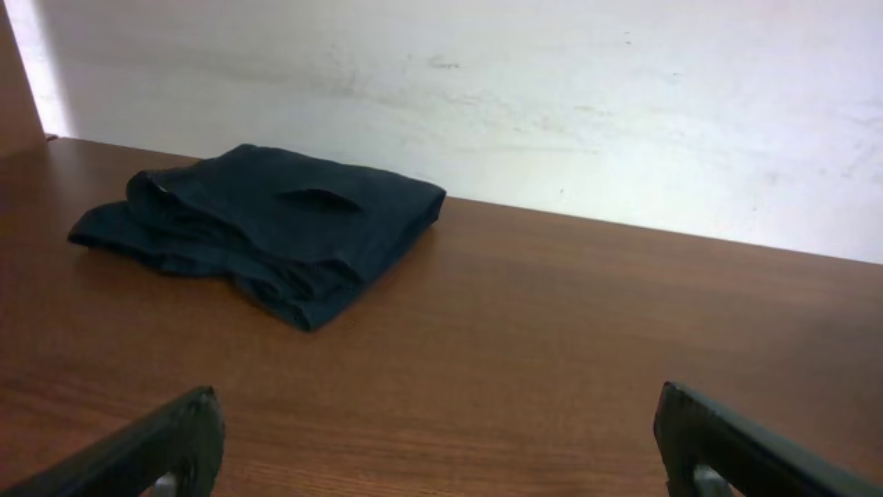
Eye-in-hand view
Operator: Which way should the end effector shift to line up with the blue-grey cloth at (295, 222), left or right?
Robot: left
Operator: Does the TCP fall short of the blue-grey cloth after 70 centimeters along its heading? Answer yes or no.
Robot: no
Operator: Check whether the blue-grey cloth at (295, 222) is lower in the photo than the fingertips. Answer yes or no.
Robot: no
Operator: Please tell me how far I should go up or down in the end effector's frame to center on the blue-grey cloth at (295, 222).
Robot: 9.4 centimeters down
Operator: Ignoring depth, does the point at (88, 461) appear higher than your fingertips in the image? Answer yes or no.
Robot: no
